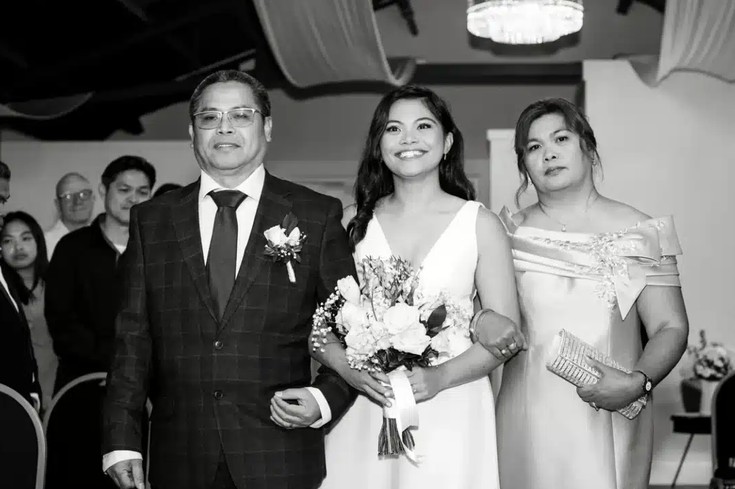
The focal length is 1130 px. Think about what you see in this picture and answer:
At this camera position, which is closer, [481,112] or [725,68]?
[725,68]

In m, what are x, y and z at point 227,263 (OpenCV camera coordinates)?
(-0.33, 0.05, 2.69)

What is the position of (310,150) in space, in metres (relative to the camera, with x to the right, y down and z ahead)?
(-0.73, -1.21, 14.48)

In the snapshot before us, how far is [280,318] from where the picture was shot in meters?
2.64

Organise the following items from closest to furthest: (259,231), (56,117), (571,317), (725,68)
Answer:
1. (259,231)
2. (571,317)
3. (725,68)
4. (56,117)

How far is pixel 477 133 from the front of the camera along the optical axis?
14.8 m

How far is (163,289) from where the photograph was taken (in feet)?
8.76

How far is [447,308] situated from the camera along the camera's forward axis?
272 centimetres

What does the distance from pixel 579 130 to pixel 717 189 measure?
785cm

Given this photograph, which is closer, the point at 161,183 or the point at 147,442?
the point at 147,442

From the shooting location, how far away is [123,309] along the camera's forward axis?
2.71 metres

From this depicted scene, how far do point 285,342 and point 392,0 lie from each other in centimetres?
1169

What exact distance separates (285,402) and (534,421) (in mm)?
930

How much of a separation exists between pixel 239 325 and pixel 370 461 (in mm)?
550

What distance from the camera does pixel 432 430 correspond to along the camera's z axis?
2875 mm

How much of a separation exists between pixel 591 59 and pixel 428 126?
1093cm

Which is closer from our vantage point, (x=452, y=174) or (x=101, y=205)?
(x=452, y=174)

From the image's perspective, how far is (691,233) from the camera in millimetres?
10642

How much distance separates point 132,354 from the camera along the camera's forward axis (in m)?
2.67

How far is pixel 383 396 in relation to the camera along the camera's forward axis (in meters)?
2.75

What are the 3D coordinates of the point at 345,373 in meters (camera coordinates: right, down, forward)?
(-0.05, 0.32, 2.75)

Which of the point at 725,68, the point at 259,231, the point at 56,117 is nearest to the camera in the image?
the point at 259,231

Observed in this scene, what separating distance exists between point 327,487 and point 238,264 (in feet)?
2.14
